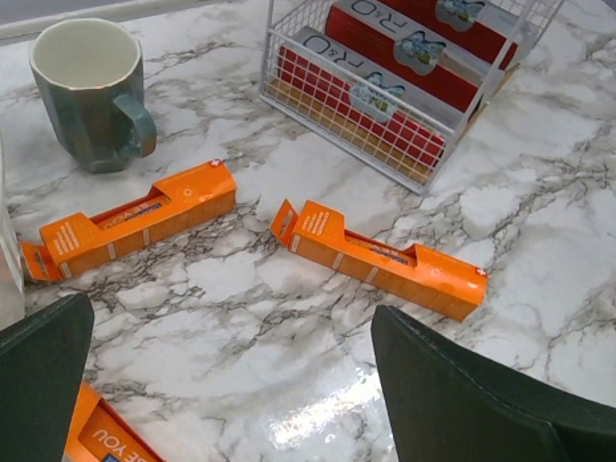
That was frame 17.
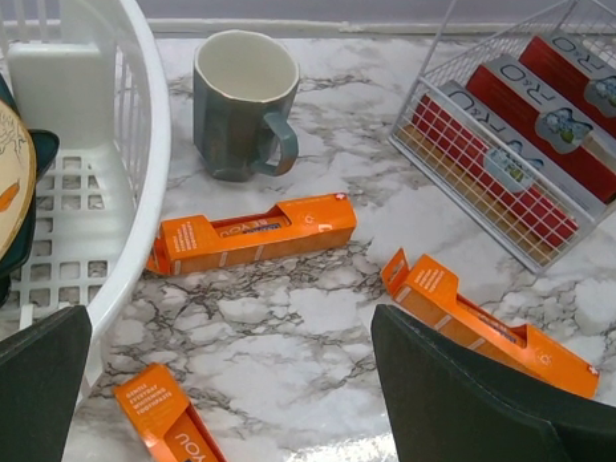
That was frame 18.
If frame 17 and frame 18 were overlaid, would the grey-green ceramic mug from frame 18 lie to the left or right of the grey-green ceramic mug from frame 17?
Right.
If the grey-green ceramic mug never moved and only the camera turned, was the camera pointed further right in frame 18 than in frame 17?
No.
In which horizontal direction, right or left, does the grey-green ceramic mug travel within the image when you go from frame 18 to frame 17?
Left.
